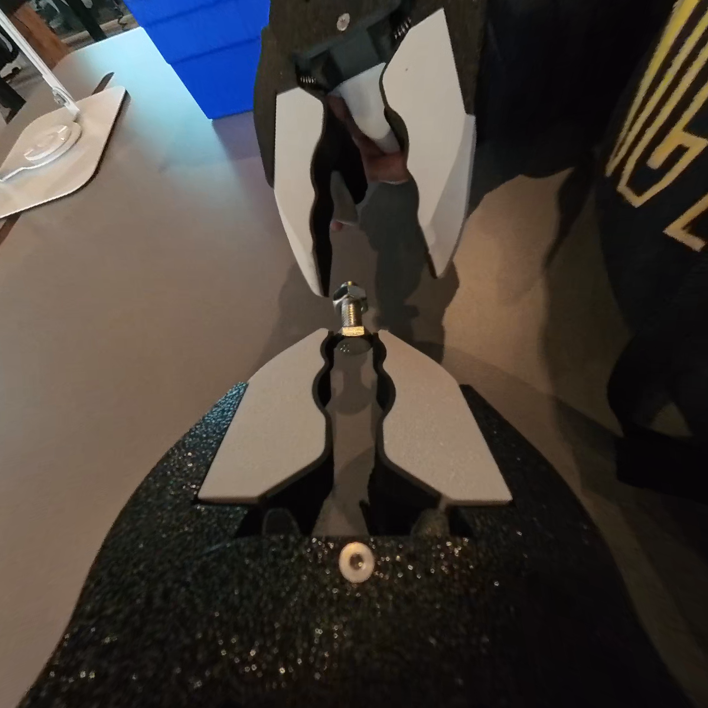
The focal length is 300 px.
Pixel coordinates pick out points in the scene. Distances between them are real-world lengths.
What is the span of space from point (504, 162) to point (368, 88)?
0.386 feet

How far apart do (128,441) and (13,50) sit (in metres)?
3.435

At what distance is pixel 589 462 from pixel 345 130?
19.0cm

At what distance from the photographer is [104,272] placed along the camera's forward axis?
255 millimetres

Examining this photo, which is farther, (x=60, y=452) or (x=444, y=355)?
(x=60, y=452)

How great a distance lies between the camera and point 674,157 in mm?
87

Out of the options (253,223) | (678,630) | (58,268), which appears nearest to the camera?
(678,630)

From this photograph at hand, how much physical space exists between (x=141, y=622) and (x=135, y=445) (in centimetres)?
16.8

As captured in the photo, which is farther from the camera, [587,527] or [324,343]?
[324,343]

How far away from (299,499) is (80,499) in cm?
18.3

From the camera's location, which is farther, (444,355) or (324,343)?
(444,355)

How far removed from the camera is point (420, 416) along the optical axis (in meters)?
0.083

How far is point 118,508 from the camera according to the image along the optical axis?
163 millimetres

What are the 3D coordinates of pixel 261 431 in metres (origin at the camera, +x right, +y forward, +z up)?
(-0.024, 0.078, -0.020)

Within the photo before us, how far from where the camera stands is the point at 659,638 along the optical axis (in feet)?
0.330

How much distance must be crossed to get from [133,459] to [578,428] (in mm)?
233

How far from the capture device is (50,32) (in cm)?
221.4

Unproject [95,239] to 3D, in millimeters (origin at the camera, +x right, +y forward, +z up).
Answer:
(-241, 279, 107)

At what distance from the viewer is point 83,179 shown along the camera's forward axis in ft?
1.071

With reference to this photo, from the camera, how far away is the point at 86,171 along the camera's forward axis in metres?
0.332

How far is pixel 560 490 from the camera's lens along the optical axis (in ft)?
0.214

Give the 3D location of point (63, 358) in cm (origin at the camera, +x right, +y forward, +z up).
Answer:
(-21.6, 22.1, -0.4)

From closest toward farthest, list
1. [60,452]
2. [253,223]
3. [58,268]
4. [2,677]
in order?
[2,677], [60,452], [253,223], [58,268]
